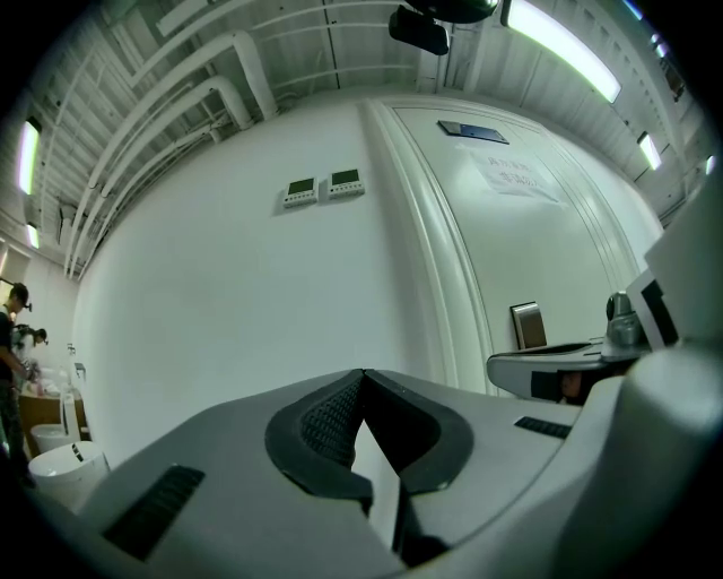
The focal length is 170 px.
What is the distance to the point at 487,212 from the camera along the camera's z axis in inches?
12.95

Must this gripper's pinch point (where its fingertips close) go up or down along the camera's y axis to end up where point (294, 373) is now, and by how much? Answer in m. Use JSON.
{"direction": "down", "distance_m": 0.087}

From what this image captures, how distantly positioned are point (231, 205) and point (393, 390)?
0.604m

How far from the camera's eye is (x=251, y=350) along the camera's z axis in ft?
0.893

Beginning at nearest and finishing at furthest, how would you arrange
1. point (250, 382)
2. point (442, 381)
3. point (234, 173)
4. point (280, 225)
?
1. point (442, 381)
2. point (250, 382)
3. point (280, 225)
4. point (234, 173)

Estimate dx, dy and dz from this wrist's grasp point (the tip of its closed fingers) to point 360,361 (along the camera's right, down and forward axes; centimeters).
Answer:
(-0.7, 5.9, 14.1)

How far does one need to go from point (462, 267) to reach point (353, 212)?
24.5 cm

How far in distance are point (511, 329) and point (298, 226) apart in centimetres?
47.0

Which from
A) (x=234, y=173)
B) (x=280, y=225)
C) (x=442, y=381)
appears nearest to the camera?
(x=442, y=381)

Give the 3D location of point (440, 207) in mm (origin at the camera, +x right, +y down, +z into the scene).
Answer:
(174, -176, 332)

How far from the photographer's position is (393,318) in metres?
0.267

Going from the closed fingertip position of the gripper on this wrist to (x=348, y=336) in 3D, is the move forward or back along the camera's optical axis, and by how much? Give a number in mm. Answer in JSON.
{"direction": "forward", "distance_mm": 155}

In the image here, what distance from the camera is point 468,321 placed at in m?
0.249

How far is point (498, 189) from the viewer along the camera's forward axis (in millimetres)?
349

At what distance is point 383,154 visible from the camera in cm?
40.9

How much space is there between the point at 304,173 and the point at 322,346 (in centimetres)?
45.0

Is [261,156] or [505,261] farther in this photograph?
[261,156]

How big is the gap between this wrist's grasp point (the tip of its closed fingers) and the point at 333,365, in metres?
0.165

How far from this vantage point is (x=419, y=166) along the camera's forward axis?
0.378 metres

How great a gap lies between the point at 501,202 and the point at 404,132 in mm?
390

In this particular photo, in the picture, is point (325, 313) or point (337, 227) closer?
point (325, 313)

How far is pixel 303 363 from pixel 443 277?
0.885 feet

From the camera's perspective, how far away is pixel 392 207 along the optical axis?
34.0cm

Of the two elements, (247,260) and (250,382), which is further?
(247,260)

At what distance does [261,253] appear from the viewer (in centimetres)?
33.5

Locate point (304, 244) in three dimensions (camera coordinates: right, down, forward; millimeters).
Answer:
(-112, -87, 330)

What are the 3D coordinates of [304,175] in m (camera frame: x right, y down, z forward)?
(-0.152, -0.309, 0.408)
